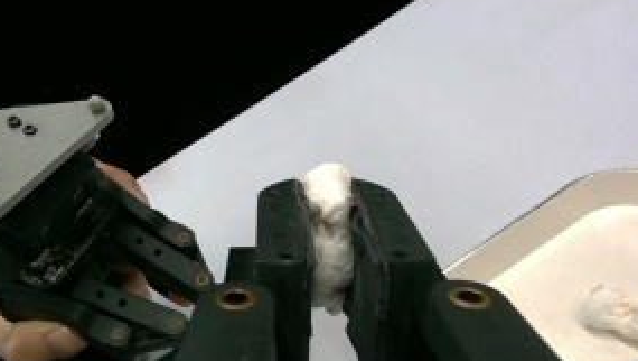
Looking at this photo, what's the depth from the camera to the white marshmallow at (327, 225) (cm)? It's 9.7 cm away.
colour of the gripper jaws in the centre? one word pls black
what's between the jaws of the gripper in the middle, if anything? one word cotton
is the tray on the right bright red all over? no, it's whitish
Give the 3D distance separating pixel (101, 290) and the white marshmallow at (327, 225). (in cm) My estimate is 13.7 cm.
